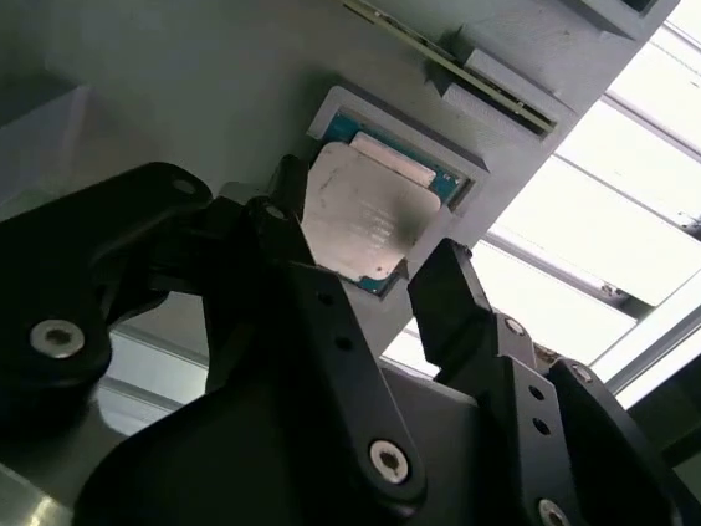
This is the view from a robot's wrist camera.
farther from viewpoint the surface at x=556, y=30 vs the surface at x=113, y=174: The surface at x=113, y=174
camera depth of the surface at x=443, y=90: 132 mm
the surface at x=151, y=294 depth (from camera): 99 mm
farther target (the surface at x=408, y=522, the surface at x=416, y=243): The surface at x=416, y=243
the surface at x=443, y=90 distance from the surface at x=408, y=522: 107 mm
depth to the surface at x=475, y=141: 160 mm
